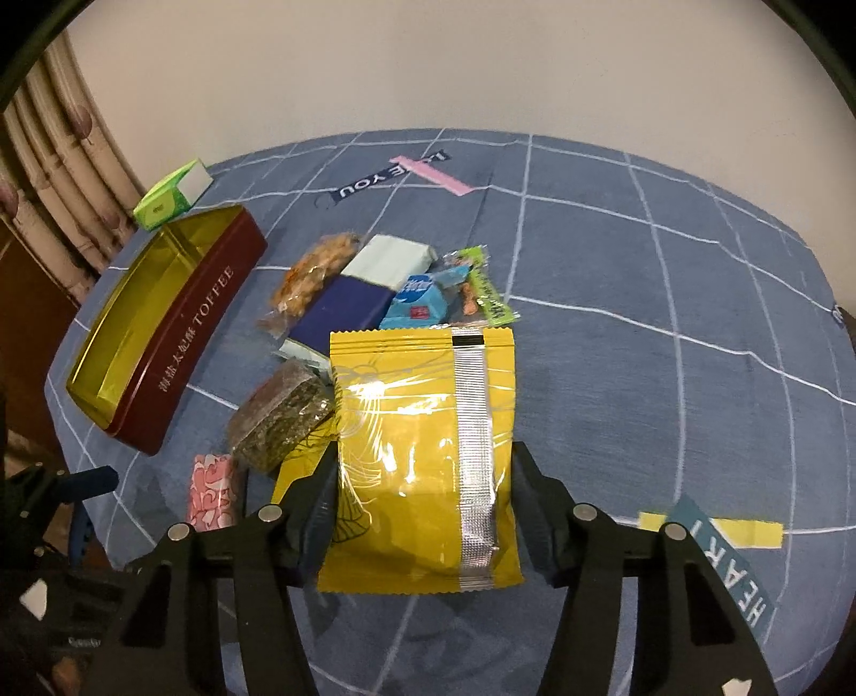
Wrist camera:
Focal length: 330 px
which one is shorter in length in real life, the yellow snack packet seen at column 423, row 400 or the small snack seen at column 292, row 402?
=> small snack
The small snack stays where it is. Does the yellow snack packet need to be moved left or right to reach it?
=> left
